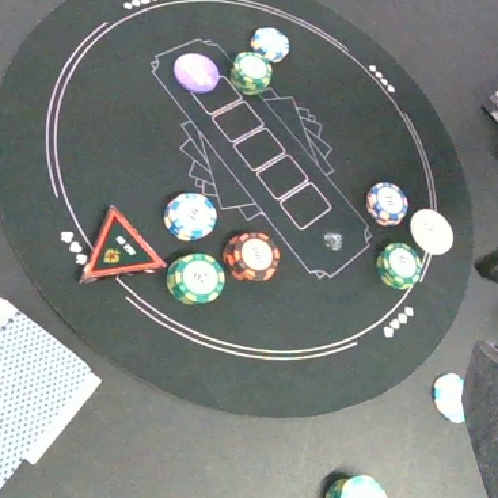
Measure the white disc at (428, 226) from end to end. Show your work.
Physical span ~ 4.8 cm
Edges: (420, 209), (442, 253)
Span in pixels = sqrt((442 - 420)**2 + (253 - 209)**2) = 49 px
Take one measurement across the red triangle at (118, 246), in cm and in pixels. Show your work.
Physical span ~ 5.7 cm
Edges: (111, 206), (123, 274)
Span in pixels = sqrt((123 - 111)**2 + (274 - 206)**2) = 69 px
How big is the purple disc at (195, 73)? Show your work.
Physical span ~ 4.6 cm
Edges: (174, 73), (219, 73)
Span in pixels = 219 - 174 = 45 px
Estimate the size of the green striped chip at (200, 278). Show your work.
Physical span ~ 4.6 cm
Edges: (167, 278), (224, 278)
Span in pixels = 224 - 167 = 57 px
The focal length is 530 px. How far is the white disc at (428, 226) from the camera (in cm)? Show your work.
Depth = focal length * physical span / span in pixels = 530 * 4.8 / 49 = 51.9 cm
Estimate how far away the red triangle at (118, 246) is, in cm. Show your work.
Depth = focal length * physical span / span in pixels = 530 * 5.7 / 69 = 43.8 cm
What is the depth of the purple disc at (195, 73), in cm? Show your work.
Depth = focal length * physical span / span in pixels = 530 * 4.6 / 45 = 54.2 cm
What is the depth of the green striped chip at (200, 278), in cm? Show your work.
Depth = focal length * physical span / span in pixels = 530 * 4.6 / 57 = 42.8 cm
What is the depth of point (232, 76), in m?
0.544
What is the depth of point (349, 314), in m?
0.469
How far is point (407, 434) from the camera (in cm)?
43.6
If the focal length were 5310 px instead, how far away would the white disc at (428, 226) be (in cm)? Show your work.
Depth = focal length * physical span / span in pixels = 5310 * 4.8 / 49 = 520.2 cm
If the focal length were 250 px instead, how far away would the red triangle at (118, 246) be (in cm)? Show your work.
Depth = focal length * physical span / span in pixels = 250 * 5.7 / 69 = 20.7 cm
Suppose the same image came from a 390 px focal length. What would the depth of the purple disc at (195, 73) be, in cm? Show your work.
Depth = focal length * physical span / span in pixels = 390 * 4.6 / 45 = 39.9 cm
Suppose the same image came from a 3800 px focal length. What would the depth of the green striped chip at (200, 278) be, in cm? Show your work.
Depth = focal length * physical span / span in pixels = 3800 * 4.6 / 57 = 306.7 cm
